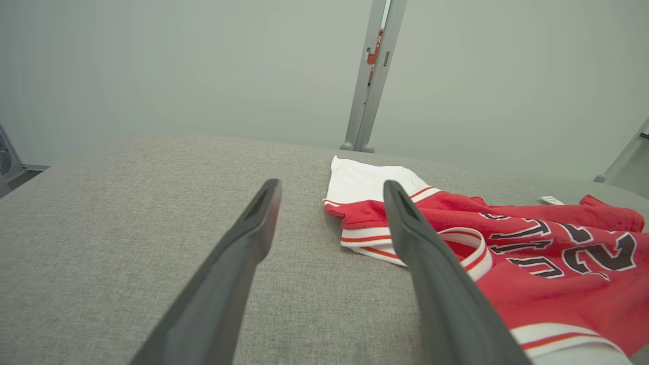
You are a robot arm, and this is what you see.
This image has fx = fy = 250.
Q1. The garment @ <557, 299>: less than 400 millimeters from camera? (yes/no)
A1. Yes

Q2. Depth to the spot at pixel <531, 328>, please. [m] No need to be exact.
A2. ~0.15 meters

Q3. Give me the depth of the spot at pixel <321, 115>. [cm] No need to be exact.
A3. ~69 centimeters

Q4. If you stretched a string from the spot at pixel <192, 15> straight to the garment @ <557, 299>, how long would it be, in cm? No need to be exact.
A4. ~75 centimeters

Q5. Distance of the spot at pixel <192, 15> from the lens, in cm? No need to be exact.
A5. ~54 centimeters

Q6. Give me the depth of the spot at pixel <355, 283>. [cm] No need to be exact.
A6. ~20 centimeters

